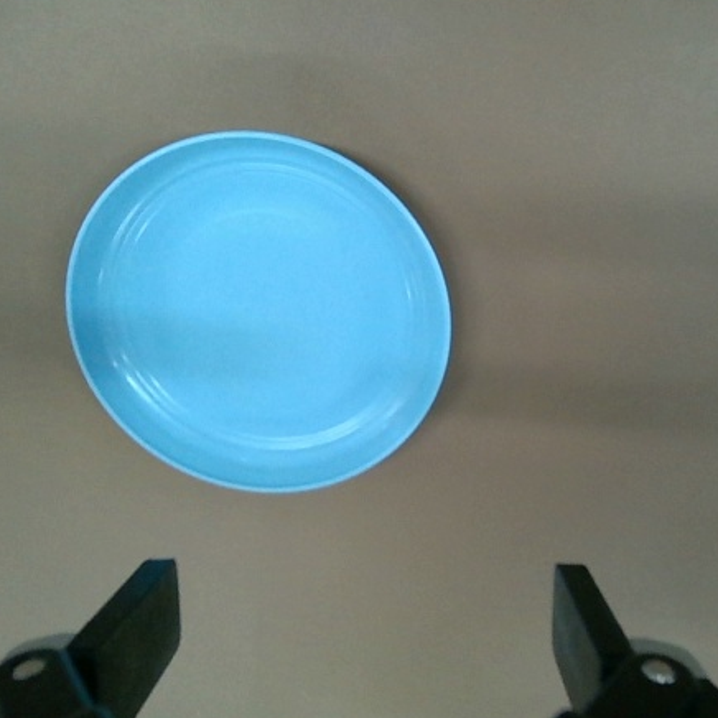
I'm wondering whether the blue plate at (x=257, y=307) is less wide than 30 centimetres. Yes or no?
Yes

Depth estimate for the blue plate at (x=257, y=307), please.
Around 13.6 inches.

